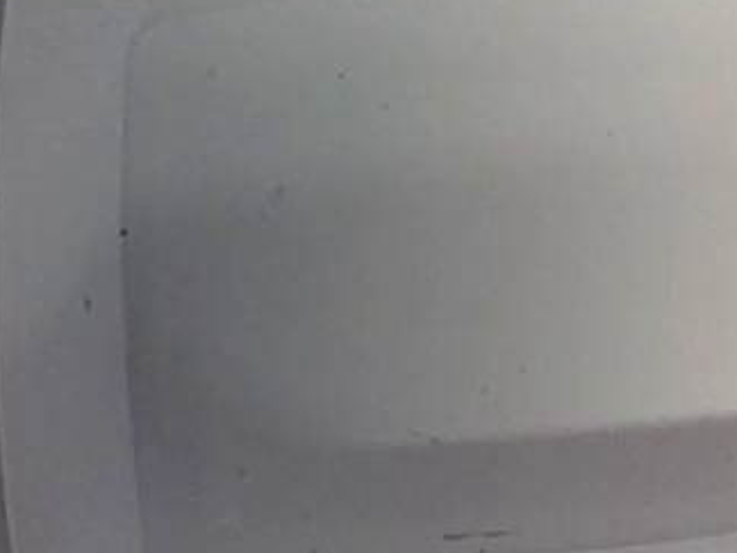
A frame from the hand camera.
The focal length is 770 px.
What's the distance from my viewpoint to the spot at pixel [196, 510] in millimeters? Digits only. Answer: 126
I want to know how far the spot at pixel [444, 531] is from the camera. Measure in millimeters. Digits only. Answer: 119
Estimate the camera's range to the spot at pixel [210, 551]. Measure in millimeters. Digits only. Answer: 125
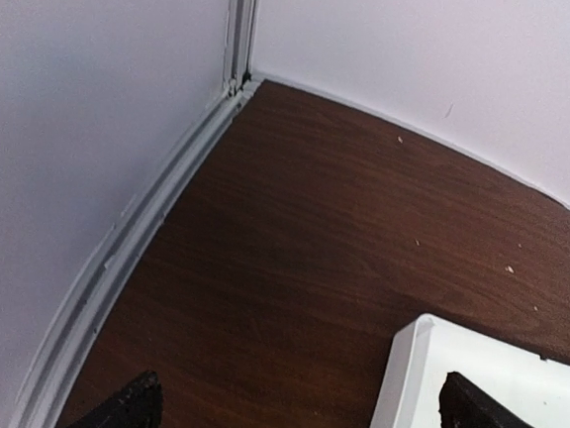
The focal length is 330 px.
What's the distance from my viewpoint to the spot at pixel [390, 277] in millimeters? Digits only. Answer: 288
I want to know how far the spot at pixel [521, 150] is from the camera. Measure in millimeters. Digits only. Answer: 410
Estimate the camera's range to the spot at pixel [430, 298]. Measure in millimeters. Digits only. Answer: 281
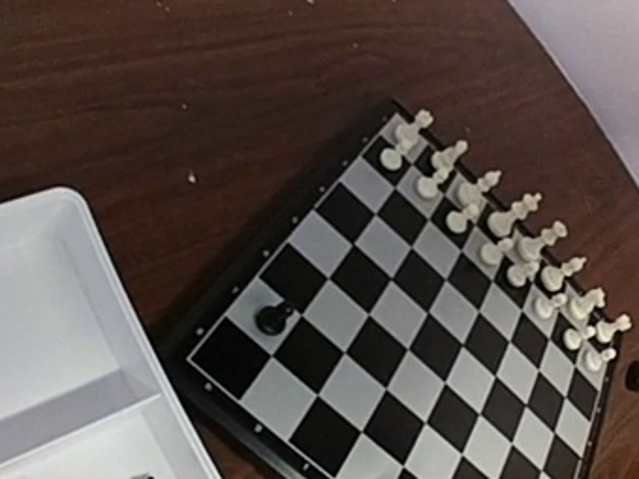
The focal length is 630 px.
What's the distance from my viewpoint to the spot at pixel [515, 2] in millimeters? Digits only. Answer: 771
I want to know how far the spot at pixel [249, 153] is from the camera. Measure in millimeters. Digits only. Answer: 397
Estimate the camera's range to the spot at pixel [414, 247]. Measure in millimeters. Digits only. Answer: 407
